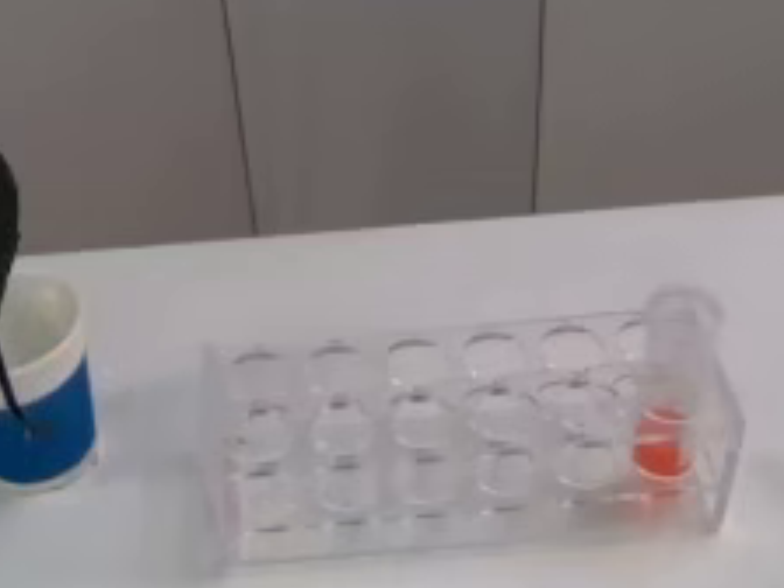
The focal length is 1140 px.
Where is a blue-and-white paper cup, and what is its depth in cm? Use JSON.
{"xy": [36, 449], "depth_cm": 54.7}
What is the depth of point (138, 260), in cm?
70.8
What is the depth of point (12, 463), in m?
0.554
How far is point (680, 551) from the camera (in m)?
0.515
